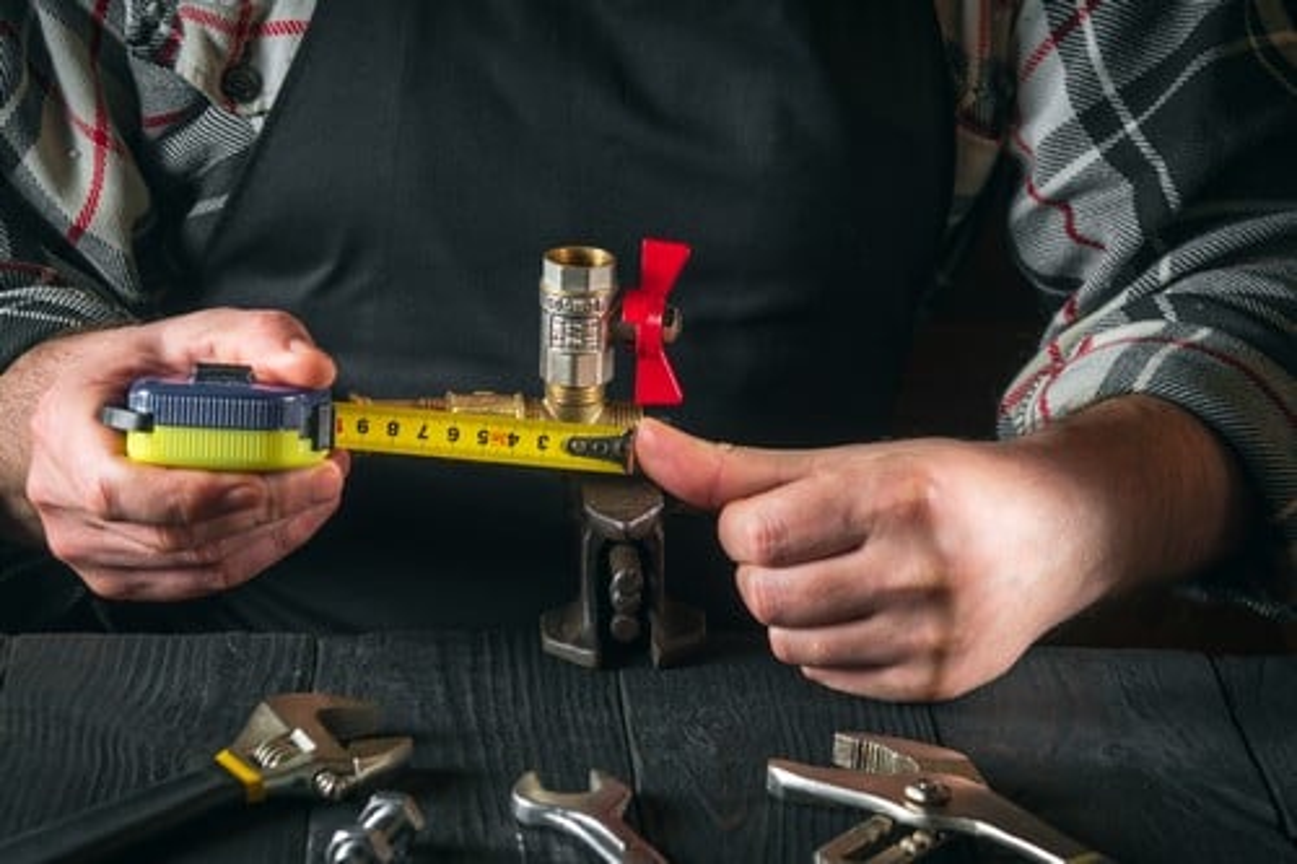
Do you know how wide the yellow measuring tape blade @ (483, 437) is in mm? about 16 mm
how long is the thing, the tape measure @ (356, 426)
I need it in mm. about 176 mm
How long is it, the yellow measuring tape blade @ (483, 437) in mm? about 102 mm
